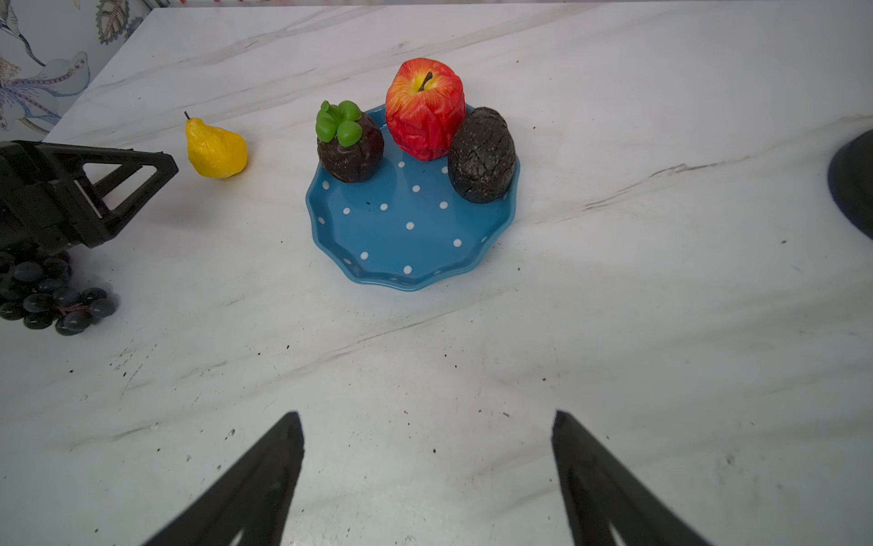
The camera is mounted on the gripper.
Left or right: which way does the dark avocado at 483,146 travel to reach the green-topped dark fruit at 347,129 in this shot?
Left
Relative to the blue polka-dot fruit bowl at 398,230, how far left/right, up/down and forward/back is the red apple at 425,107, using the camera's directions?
Right 0.025 m, up 0.088 m and back 0.035 m
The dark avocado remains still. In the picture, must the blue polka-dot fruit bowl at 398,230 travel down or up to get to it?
Up
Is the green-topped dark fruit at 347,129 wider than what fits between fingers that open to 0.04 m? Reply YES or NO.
YES
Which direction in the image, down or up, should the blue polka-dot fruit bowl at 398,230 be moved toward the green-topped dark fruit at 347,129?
Up
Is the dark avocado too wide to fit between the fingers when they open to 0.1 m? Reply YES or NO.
NO
